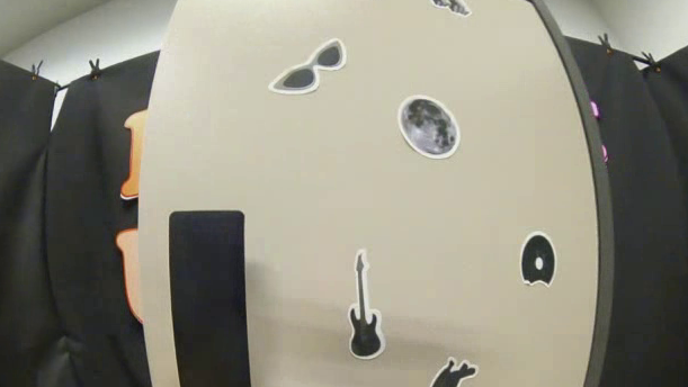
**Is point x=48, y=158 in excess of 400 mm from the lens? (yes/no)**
Yes.

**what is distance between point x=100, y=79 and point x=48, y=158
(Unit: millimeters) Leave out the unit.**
295

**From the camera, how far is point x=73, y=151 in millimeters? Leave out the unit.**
771

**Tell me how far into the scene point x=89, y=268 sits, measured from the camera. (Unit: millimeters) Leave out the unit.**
690

